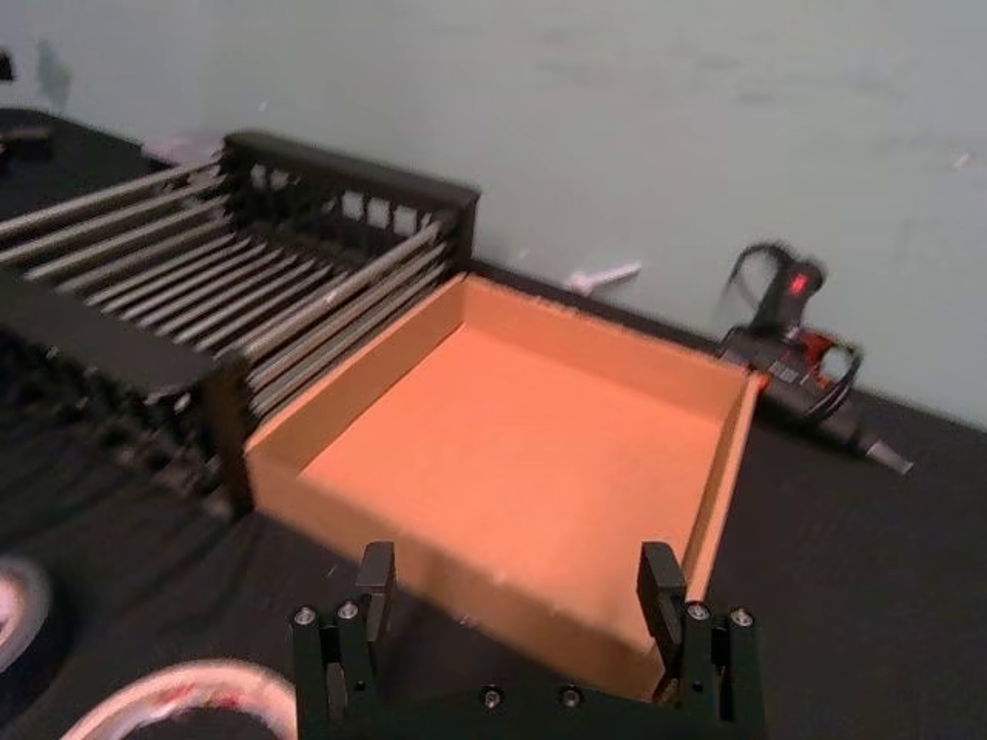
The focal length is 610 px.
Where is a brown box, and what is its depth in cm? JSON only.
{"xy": [518, 438], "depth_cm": 34.7}
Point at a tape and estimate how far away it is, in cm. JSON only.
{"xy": [201, 685], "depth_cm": 22.0}
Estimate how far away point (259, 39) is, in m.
0.554
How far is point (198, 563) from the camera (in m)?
0.263
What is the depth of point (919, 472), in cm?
35.3
